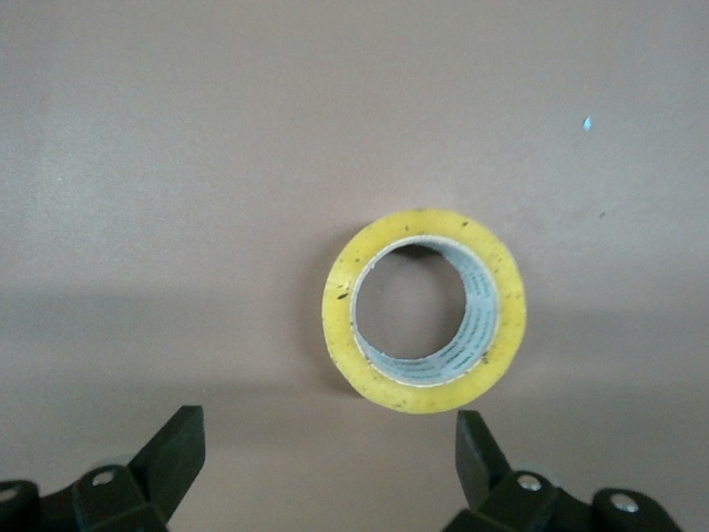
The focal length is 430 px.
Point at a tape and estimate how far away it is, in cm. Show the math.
Location: (441, 381)
Edges: (322, 311), (525, 311)
Size in pixels = 525 - 322 = 203 px
Physical size ≈ 10.8 cm
Depth = focal length × physical size / size in pixels = 430 × 10.8 / 203 = 22.9 cm
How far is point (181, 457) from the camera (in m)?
0.133
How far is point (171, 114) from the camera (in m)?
0.259
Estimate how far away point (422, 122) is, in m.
0.271
